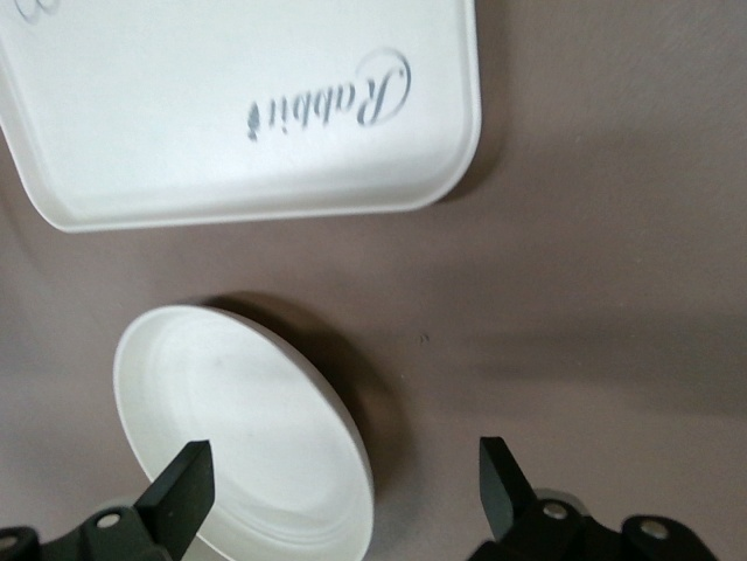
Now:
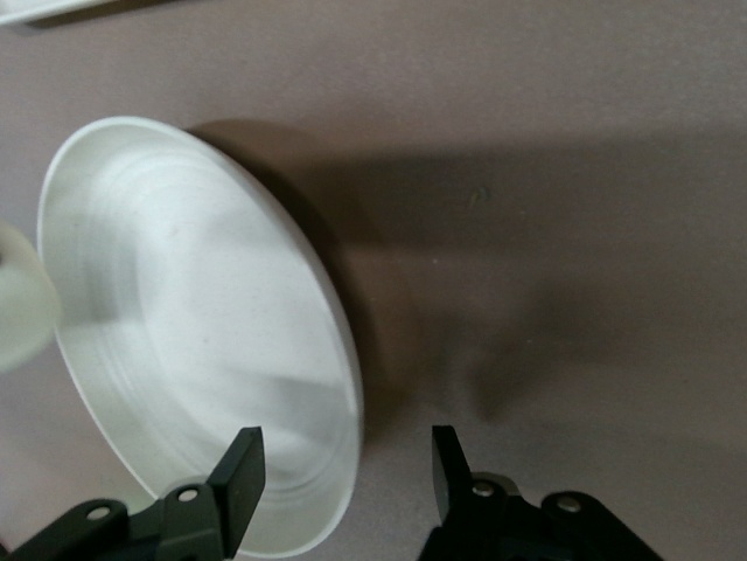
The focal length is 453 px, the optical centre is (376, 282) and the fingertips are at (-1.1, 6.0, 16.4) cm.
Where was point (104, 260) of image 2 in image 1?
[163, 382]
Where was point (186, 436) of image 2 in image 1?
[239, 504]
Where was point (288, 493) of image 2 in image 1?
[326, 535]
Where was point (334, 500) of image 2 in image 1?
[360, 536]
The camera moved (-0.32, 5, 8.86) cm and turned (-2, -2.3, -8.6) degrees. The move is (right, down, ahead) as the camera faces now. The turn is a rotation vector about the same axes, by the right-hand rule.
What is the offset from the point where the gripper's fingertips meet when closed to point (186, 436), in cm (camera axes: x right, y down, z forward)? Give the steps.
Match in image 1: (239, 504)
Lens distortion: small
With the camera's turn undone = (239, 504) rotated by (2, 2.3, 8.6) degrees = (231, 461)
Parallax in x = 231 - 186 = 45 px
Pixels from centre = 231 - 376 = -145 px
Depth = (focal length * move right - pixels from centre * move ahead) / parallax = (453 * (-0.32) - (-145) * 8.86) / 45 = (-144.96 - (-1284.7)) / 45 = 1139.74 / 45 = 25.3 cm
Right of the camera = (x - centre x) * depth / focal length = (186 - 376) * 25.3 / 453 = -10.6 cm
Down from the camera = (y - centre y) * depth / focal length = (436 - 282) * 25.3 / 453 = 8.6 cm
Offset = (right, down, depth) - fingertips = (-10.6, 8.6, 25.3) - (-1.1, 6.0, 16.4) = (-9.5, 2.6, 8.9) cm
Would closing now pinch that exact spot? no
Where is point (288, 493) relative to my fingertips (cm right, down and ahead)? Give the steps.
Match in image 1: (326, 535)
Lens distortion: small
With the camera's turn undone = (326, 535) rotated by (2, 2.3, 8.6) degrees = (310, 505)
Parallax in x = 310 - 288 = 22 px
Pixels from centre = 310 - 376 = -66 px
Depth = (focal length * move right - pixels from centre * move ahead) / parallax = (453 * (-0.32) - (-66) * 8.86) / 22 = (-144.96 - (-584.76)) / 22 = 439.8 / 22 = 20.0 cm
Right of the camera = (x - centre x) * depth / focal length = (288 - 376) * 20.0 / 453 = -3.9 cm
Down from the camera = (y - centre y) * depth / focal length = (493 - 282) * 20.0 / 453 = 9.3 cm
Offset = (right, down, depth) - fingertips = (-3.9, 9.3, 20.0) - (-1.1, 6.0, 16.4) = (-2.8, 3.3, 3.6) cm
Would closing now pinch that exact spot? no
